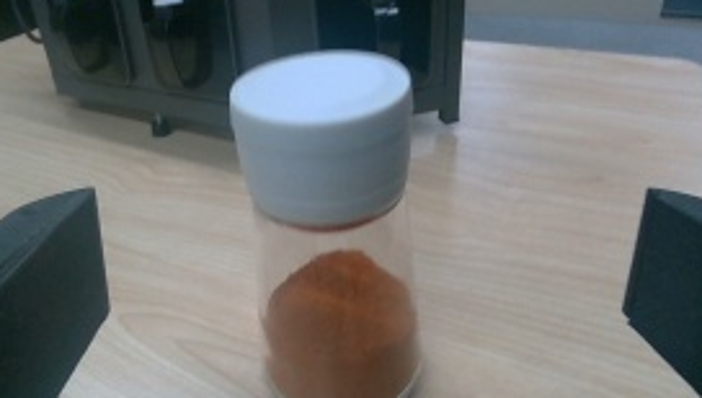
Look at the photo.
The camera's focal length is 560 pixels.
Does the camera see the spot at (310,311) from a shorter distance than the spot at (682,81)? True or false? True.
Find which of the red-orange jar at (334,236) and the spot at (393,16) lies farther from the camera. The spot at (393,16).
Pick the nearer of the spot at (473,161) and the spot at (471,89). The spot at (473,161).
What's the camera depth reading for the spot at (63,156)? 19.1 inches.
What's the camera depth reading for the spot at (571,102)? 20.8 inches.
